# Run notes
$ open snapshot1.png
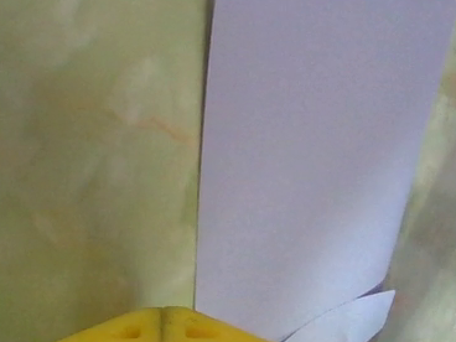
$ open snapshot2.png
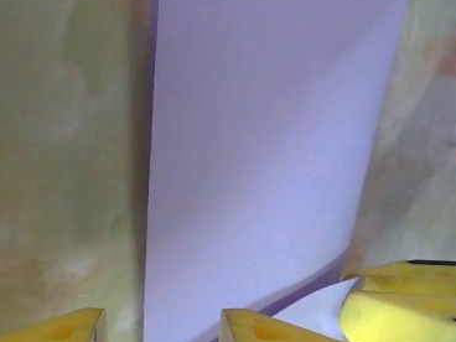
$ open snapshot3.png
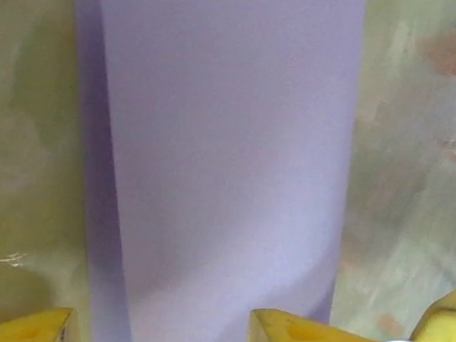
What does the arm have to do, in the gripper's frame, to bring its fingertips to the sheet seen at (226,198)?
right: 1.5 cm / up: 0.5 cm / forward: 2.7 cm
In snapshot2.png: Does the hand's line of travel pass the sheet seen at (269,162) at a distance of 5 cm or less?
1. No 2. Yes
2
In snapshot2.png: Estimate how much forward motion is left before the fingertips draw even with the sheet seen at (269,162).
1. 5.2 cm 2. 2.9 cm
1
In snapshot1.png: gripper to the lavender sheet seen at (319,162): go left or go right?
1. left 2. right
2
